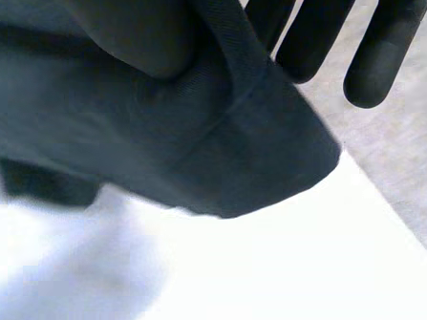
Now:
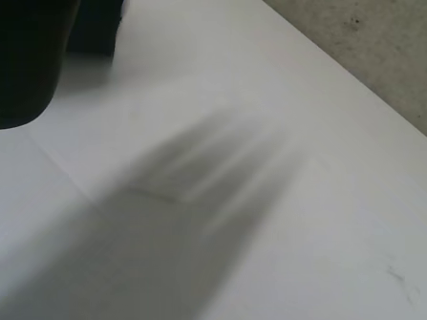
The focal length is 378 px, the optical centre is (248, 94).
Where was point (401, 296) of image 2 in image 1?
out of view
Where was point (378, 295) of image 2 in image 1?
out of view
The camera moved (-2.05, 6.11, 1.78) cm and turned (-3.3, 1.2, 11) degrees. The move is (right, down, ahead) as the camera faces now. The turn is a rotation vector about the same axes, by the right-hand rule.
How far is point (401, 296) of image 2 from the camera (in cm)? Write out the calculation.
Match in image 1: out of view, so can't triangulate
Depth by eye: about 31.0 cm
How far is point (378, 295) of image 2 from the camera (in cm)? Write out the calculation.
Match in image 1: out of view, so can't triangulate
Depth by eye: about 29.6 cm
